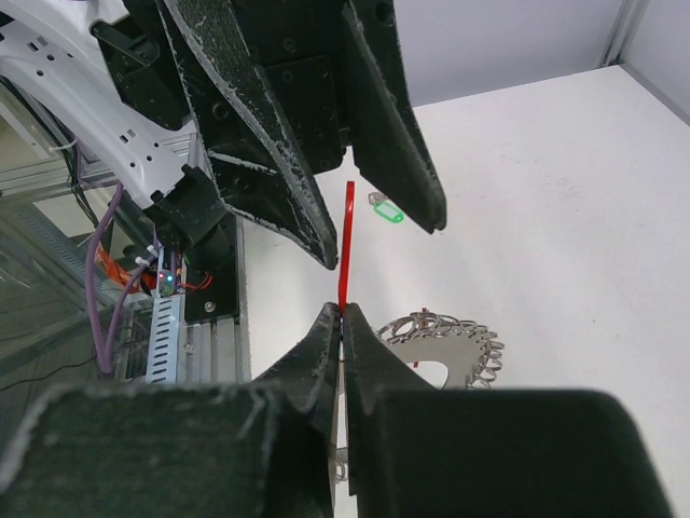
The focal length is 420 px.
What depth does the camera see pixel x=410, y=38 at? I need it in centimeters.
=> 70.0
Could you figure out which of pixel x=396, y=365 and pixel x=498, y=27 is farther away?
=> pixel x=498, y=27
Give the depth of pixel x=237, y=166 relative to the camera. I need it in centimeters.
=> 17.2
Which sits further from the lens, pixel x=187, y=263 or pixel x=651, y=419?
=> pixel x=187, y=263
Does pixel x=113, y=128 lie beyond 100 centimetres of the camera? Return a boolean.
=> False
